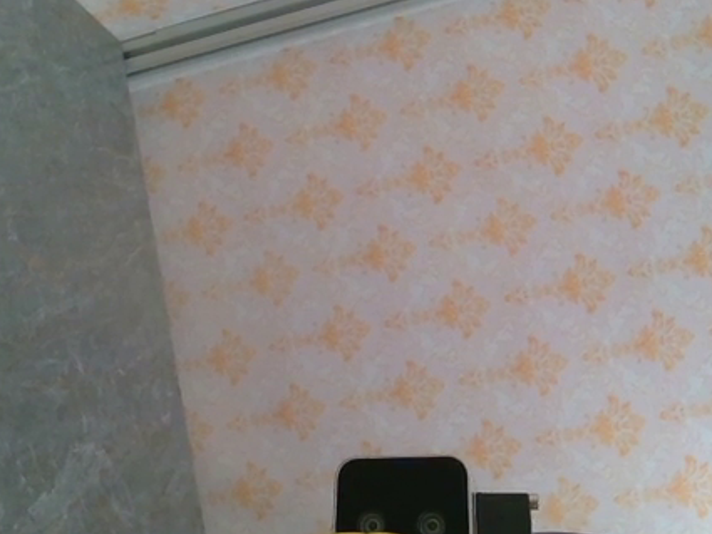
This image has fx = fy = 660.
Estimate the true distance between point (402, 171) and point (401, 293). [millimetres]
127 millimetres
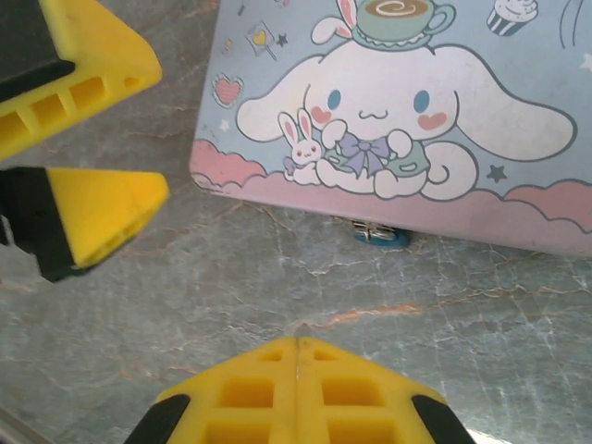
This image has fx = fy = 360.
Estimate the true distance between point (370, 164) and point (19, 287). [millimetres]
405 millimetres
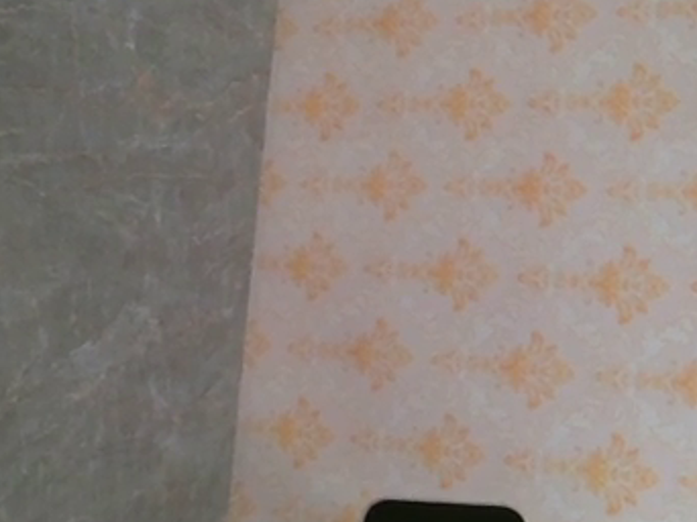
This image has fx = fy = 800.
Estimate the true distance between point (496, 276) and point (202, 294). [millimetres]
244 millimetres
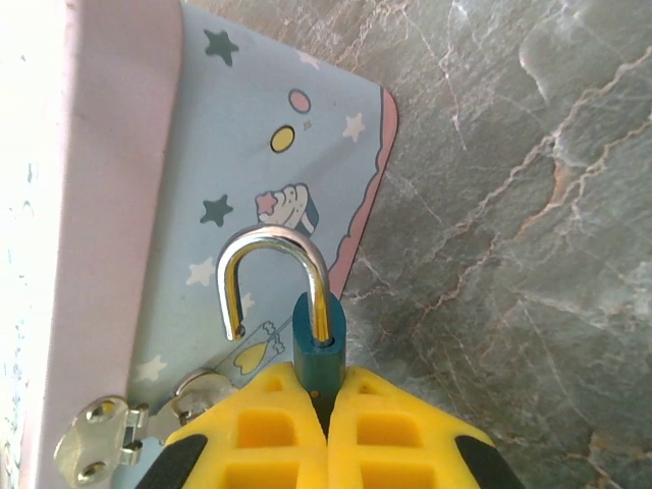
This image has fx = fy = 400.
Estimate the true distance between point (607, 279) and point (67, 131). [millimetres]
92 millimetres
